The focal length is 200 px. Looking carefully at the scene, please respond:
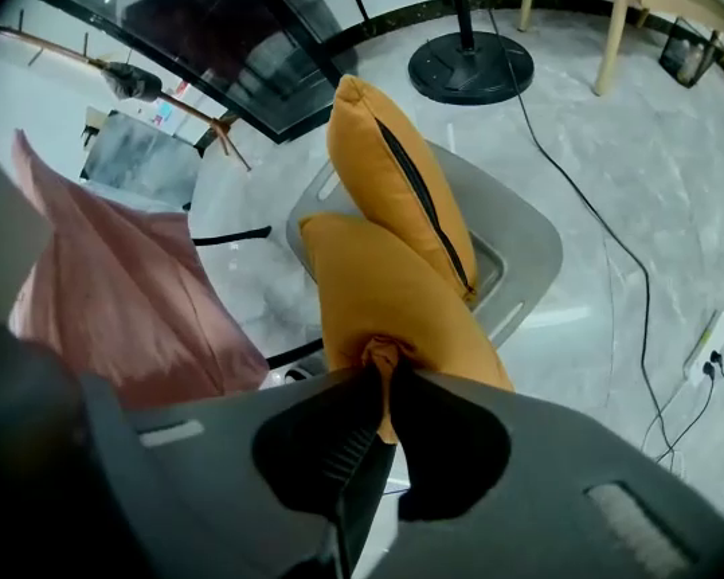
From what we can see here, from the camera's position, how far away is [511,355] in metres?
0.37

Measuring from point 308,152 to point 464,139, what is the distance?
1.758ft

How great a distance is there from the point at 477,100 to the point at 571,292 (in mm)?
553

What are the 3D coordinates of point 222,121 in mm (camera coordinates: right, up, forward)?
(-698, 766, 687)

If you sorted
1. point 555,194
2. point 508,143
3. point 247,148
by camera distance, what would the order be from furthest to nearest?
point 247,148 → point 508,143 → point 555,194

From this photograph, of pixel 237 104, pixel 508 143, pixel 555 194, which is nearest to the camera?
pixel 555 194

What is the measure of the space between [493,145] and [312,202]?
0.46 m

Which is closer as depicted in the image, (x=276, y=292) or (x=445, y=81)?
(x=445, y=81)

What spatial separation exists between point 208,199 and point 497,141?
4.747ft

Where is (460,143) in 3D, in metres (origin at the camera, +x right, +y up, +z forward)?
(0.247, 0.376, 0.404)

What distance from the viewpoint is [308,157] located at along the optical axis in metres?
0.64

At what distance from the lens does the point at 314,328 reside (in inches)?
23.85

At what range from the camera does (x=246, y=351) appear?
0.34m

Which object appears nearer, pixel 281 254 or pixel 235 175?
pixel 281 254

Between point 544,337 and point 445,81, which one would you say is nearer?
point 544,337

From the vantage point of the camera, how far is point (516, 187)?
0.35 meters

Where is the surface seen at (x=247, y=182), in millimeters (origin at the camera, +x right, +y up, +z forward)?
(-543, 481, 813)

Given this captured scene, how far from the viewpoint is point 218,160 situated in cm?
102.3

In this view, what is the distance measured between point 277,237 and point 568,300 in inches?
34.13

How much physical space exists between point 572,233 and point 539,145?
0.24m

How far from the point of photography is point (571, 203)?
28.9cm

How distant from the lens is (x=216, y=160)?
1.03m

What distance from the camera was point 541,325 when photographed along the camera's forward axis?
1.104ft
